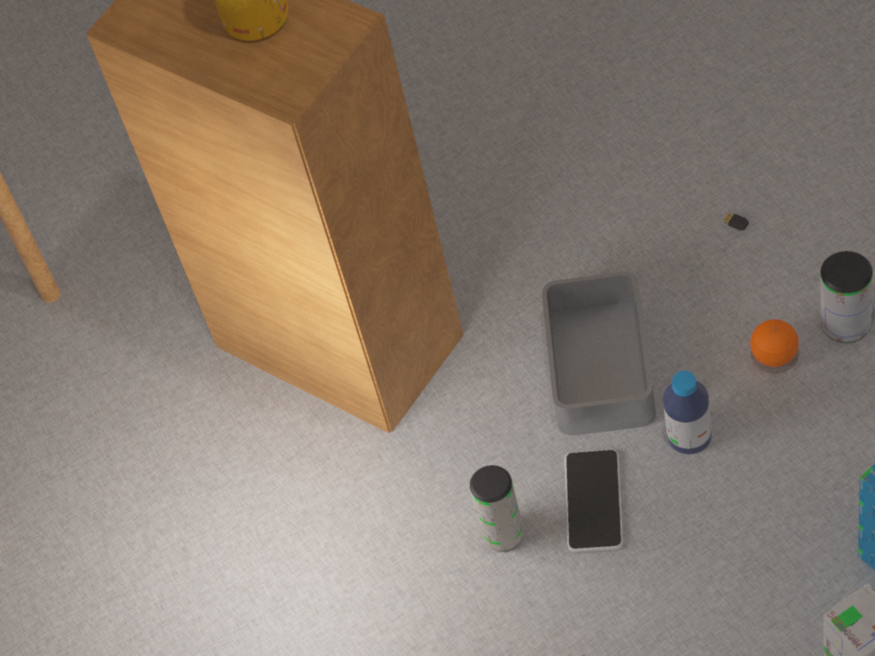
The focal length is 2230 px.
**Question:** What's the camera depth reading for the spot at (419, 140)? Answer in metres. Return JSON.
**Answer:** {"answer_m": 3.23}

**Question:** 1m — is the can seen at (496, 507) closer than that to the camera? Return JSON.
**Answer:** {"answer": false}

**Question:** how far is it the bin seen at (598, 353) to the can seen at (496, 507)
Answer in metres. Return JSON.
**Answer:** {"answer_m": 0.33}

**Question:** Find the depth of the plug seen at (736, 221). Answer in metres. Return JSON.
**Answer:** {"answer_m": 3.06}

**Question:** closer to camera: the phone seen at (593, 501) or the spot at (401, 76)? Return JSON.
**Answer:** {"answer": "phone seen at (593, 501)"}

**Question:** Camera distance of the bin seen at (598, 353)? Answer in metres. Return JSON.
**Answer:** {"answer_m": 2.98}

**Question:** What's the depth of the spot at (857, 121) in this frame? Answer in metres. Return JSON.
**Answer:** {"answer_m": 3.14}

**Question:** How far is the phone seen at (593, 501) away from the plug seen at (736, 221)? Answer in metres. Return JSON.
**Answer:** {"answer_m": 0.47}

